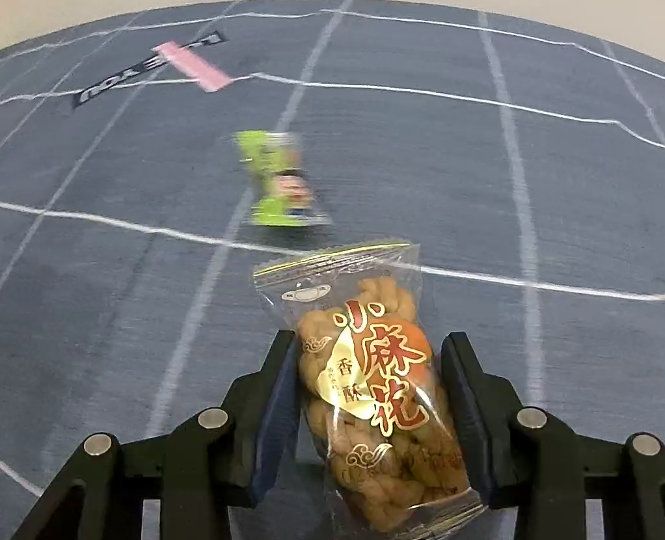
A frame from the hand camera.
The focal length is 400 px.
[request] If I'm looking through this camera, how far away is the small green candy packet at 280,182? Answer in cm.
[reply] 16.0
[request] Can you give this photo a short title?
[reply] Gripper around a snack bag
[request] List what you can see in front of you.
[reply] Clear snack bag, small green packet, dark strip with pink tape, checked cloth, gripper fingers
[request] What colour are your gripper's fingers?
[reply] Black
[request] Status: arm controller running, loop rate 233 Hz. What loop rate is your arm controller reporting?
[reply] My arm controller is reporting a loop rate of 233 Hz.
